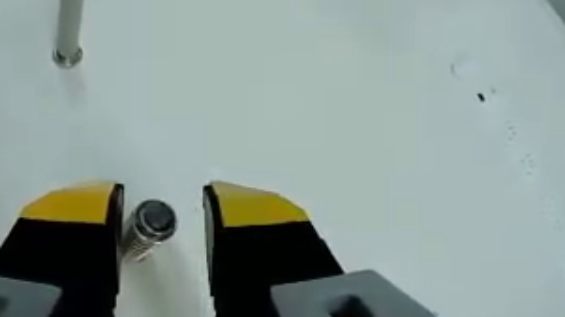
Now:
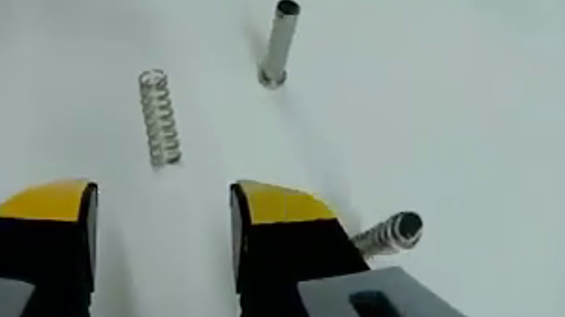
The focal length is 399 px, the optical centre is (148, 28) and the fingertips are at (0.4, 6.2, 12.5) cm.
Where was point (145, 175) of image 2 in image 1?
out of view
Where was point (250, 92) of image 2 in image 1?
[43, 68]
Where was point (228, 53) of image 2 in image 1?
[31, 27]
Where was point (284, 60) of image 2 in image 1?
[76, 38]
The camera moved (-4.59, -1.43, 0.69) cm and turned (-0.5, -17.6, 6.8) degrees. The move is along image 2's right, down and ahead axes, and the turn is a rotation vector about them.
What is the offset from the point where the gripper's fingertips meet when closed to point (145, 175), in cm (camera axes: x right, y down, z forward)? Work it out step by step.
Match in image 1: out of view, so can't triangulate
Depth ≈ 19.5 cm
Right of the camera ≈ -0.2 cm
Down from the camera ≈ 7.6 cm
From the fingertips = (right, down, depth) − fingertips = (-0.2, 7.6, 19.5) − (0.4, 6.2, 12.5) = (-0.6, 1.4, 7.0) cm
Is that point where the fingertips would close? no
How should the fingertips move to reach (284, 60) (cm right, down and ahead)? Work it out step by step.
Match in image 1: (76, 38)
Lens distortion: too large to triangulate
Depth ≈ 21.6 cm
Right of the camera ≈ 7.7 cm
Down from the camera ≈ 1.8 cm
From the fingertips = (right, down, depth) − fingertips = (7.7, 1.8, 21.6) − (0.4, 6.2, 12.5) = (7.3, -4.4, 9.1) cm
Is that point where the fingertips would close? no
